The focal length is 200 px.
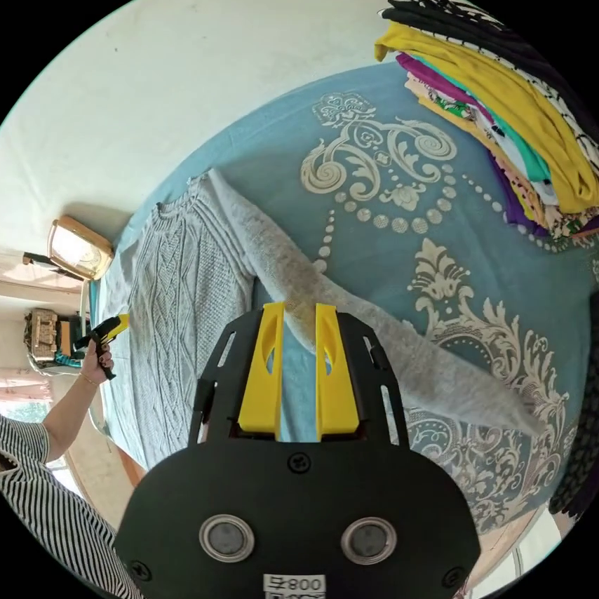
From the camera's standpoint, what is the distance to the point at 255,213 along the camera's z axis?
24.9cm

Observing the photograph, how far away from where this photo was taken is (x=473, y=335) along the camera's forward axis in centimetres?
14.5

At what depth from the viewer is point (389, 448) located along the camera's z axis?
0.045 metres

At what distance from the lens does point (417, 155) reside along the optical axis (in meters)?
0.186

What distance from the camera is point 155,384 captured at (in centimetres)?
33.8

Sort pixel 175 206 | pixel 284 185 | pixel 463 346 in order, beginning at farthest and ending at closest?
pixel 175 206
pixel 284 185
pixel 463 346

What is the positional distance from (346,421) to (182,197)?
1.606ft

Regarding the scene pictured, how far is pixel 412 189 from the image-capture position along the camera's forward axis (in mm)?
187

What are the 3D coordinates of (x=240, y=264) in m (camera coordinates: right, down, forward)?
(-0.078, -0.047, 0.252)

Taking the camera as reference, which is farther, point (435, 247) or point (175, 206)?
point (175, 206)

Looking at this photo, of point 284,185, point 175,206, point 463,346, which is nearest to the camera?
point 463,346

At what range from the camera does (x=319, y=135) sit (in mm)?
246

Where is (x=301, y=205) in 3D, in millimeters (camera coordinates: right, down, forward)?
(4, -122, 242)

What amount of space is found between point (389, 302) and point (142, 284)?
51.3 centimetres

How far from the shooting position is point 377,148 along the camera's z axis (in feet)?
0.684

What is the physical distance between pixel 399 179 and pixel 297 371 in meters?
0.258

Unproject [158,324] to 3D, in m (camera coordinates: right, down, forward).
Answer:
(-0.289, 0.048, 0.340)

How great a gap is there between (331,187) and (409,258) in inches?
5.15

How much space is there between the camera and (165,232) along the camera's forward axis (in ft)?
1.189

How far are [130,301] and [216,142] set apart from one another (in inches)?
18.03

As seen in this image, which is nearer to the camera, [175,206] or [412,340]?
[412,340]

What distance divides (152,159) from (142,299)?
1.277ft
